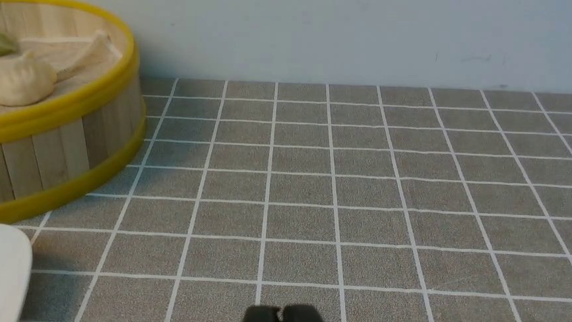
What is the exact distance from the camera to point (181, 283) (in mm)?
323

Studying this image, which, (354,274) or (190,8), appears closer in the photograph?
(354,274)

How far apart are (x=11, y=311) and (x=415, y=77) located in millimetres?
413

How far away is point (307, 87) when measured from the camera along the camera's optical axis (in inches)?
21.63

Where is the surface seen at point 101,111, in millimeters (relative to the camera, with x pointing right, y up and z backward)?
(-122, 32, -394)

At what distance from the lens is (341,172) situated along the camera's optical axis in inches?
16.93

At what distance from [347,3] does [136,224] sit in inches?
11.38

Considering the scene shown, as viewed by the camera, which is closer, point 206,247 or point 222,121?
point 206,247

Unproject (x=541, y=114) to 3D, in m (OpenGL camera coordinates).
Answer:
(0.216, 0.039, -0.522)

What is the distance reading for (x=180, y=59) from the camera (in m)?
0.573

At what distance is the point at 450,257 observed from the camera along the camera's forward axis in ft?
1.167

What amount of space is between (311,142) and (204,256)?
158mm

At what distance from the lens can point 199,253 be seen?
34.3 cm

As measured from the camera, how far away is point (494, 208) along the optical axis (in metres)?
0.402

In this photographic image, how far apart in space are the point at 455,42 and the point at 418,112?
8.5 centimetres

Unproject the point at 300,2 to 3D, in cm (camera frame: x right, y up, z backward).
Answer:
(1.3, 13.9, -54.0)

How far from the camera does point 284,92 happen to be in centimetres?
54.0

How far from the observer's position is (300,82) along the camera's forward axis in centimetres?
56.5

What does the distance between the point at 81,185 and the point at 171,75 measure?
0.681ft

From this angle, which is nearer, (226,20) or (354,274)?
(354,274)

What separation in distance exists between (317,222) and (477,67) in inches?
10.88
